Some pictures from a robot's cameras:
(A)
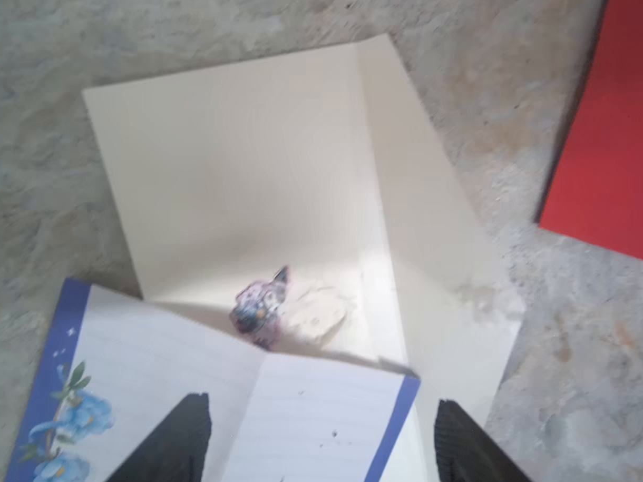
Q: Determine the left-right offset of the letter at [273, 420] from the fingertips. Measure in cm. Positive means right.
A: -2.1
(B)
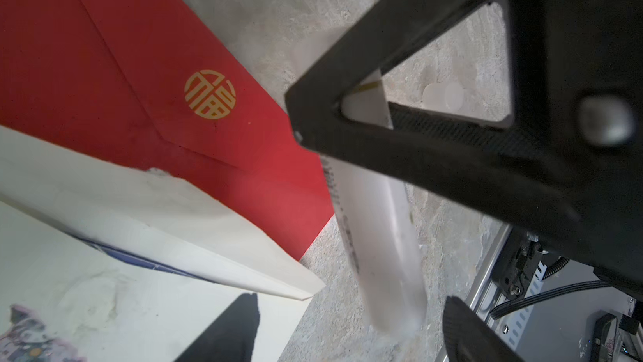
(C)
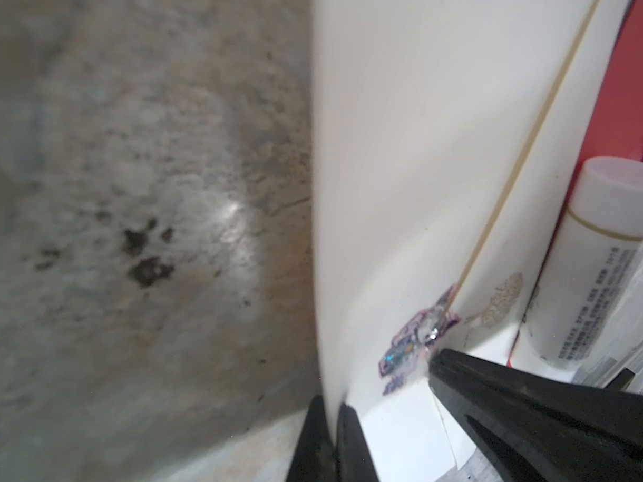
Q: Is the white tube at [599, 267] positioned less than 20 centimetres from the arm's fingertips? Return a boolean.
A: true
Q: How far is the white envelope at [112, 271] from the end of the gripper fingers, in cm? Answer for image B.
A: 12.7
